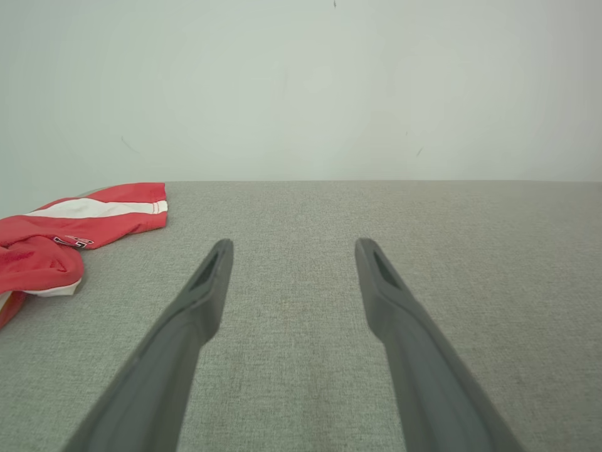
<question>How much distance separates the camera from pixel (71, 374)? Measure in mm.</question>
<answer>186 mm</answer>
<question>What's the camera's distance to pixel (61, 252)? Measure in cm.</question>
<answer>25.9 cm</answer>
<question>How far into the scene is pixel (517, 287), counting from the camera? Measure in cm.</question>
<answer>25.0 cm</answer>
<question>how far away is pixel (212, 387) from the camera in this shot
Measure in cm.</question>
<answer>18.2 cm</answer>
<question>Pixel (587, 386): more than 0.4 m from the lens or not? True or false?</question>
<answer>false</answer>
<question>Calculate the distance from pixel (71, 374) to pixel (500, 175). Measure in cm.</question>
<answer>76.0 cm</answer>
